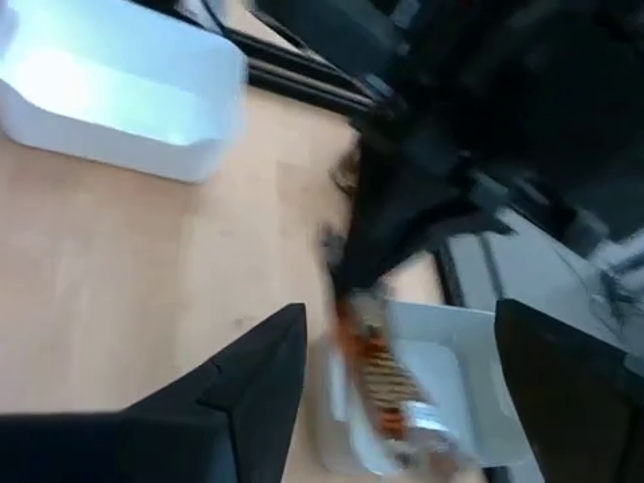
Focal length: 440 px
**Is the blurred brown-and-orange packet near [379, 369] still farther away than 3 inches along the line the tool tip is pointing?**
no

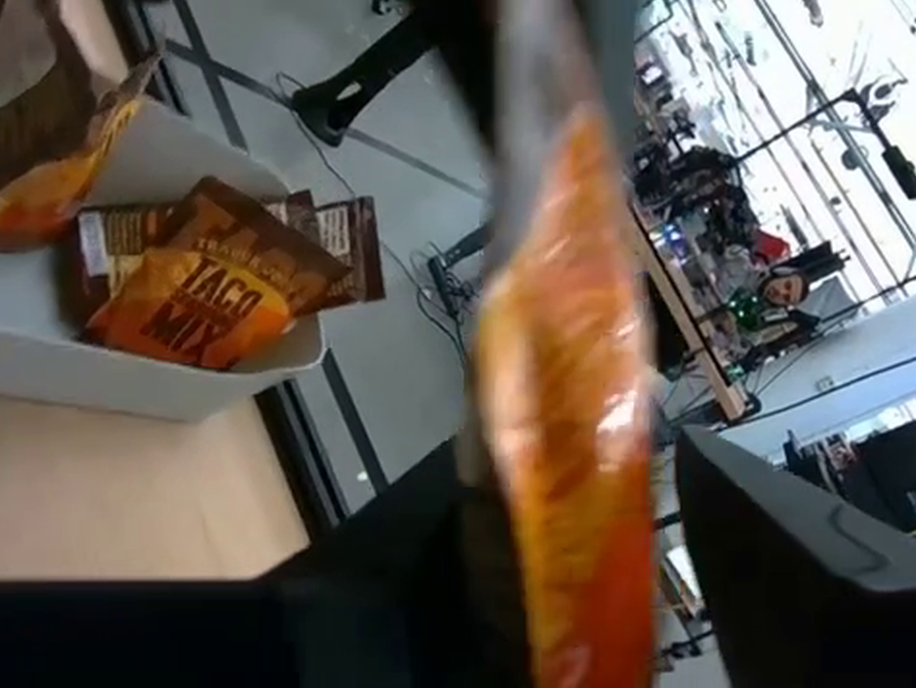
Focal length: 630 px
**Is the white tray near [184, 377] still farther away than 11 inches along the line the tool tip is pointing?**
no

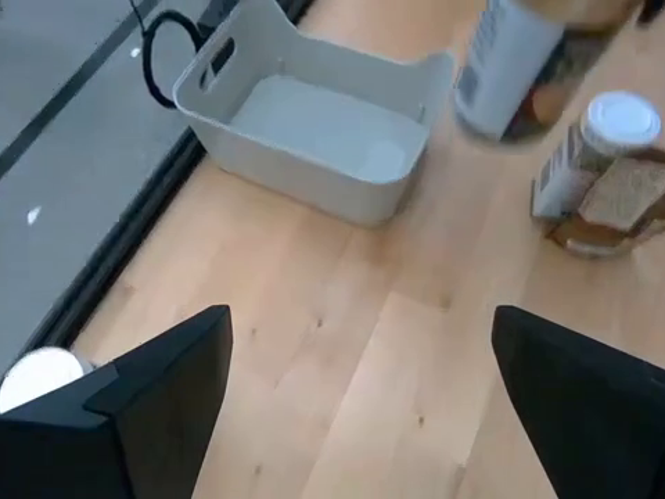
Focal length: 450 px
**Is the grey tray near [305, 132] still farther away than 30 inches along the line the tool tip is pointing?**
no

